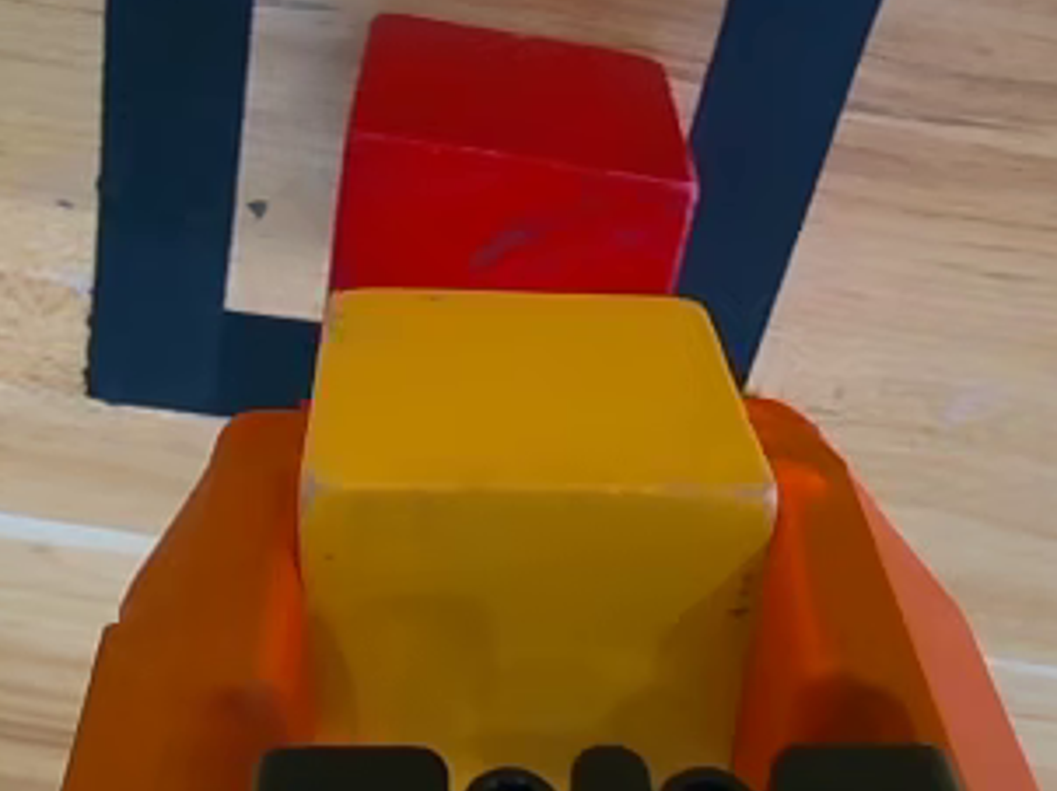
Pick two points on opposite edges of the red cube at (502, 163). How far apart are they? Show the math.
True size ≈ 3.9 cm
Opposite edges: (343, 152), (695, 177)
Apparent size = √((695 - 343)² + (177 - 152)²) = 353 px
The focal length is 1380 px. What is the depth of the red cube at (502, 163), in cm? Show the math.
Depth = focal length · true size / apparent size = 1380 · 3.9 / 353 = 15.2 cm
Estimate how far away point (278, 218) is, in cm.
20.1
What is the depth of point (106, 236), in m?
0.204
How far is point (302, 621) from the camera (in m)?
0.121
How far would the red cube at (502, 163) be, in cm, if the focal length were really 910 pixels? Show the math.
Depth = focal length · true size / apparent size = 910 · 3.9 / 353 = 10.1 cm
